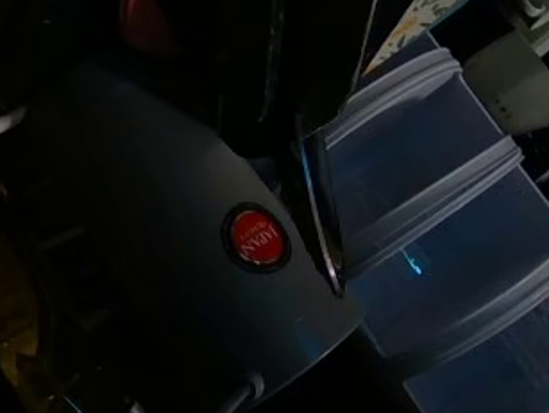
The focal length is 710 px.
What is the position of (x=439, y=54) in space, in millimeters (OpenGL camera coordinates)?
(139, 129, -622)

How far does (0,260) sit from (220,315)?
0.639ft

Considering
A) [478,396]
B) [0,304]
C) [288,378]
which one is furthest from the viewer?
[478,396]

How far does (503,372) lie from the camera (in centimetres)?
58.5

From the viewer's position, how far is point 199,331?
0.443 metres

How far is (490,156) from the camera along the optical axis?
612 mm

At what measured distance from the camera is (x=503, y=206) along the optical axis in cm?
62.5

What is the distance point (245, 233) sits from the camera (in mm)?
450

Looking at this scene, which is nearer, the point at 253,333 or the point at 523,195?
the point at 253,333

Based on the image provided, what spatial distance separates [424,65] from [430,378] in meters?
0.265

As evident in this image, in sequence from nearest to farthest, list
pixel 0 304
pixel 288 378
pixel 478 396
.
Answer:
pixel 288 378 < pixel 0 304 < pixel 478 396

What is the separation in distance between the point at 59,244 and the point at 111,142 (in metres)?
0.110

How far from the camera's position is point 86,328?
0.526 metres

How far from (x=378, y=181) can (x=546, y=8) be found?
404 mm

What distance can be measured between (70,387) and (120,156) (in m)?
0.181

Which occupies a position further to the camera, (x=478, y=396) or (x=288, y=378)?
(x=478, y=396)

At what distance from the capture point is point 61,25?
1.331ft

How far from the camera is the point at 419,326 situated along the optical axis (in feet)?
1.989

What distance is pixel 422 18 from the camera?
50.2cm

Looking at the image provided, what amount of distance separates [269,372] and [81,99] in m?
0.211

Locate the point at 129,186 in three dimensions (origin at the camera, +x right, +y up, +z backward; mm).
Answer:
(-94, 12, -448)

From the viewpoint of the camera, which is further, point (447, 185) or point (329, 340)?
point (447, 185)

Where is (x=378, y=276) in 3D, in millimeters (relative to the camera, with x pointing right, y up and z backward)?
(90, -62, -632)
